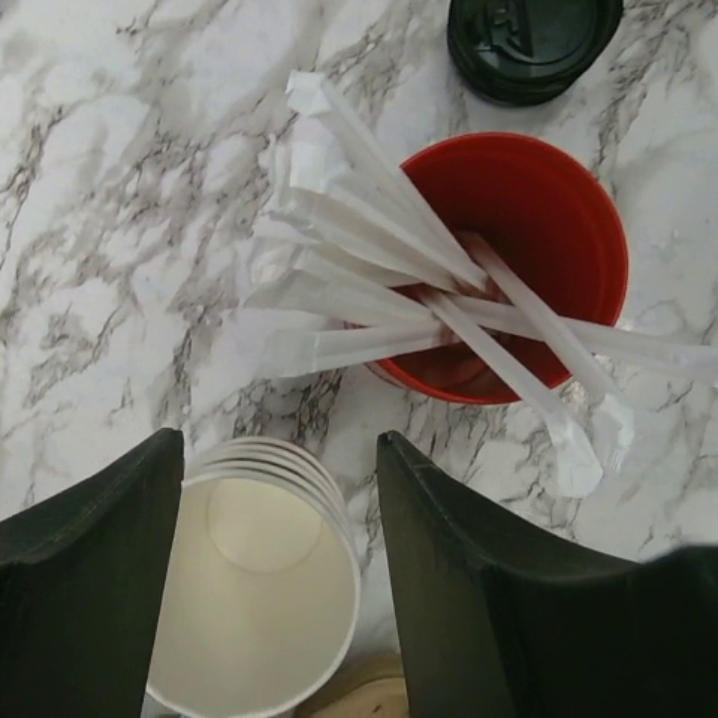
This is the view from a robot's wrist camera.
> Is the fingertip distance to the black lid shorter than 8 inches?
no
> Is the fingertip distance to the red straw cup shorter than 3 inches?
no
